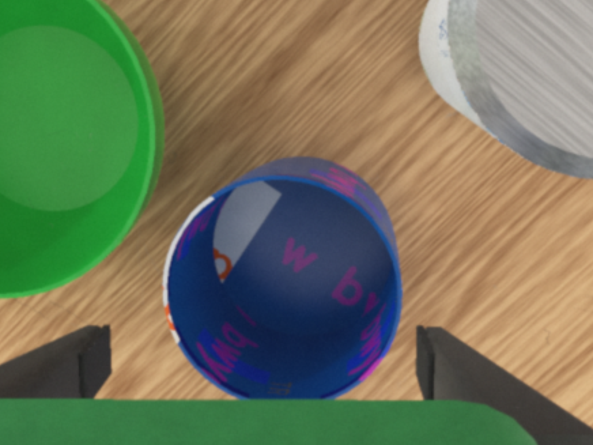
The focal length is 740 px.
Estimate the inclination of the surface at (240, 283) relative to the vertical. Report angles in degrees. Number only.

90

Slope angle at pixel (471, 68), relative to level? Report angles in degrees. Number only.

45

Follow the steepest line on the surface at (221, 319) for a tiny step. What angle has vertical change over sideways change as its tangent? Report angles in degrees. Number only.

88

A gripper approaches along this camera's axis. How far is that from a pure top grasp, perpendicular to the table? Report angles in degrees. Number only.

14

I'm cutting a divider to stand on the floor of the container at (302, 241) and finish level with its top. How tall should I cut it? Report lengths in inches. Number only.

2

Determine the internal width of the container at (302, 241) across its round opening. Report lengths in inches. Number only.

3

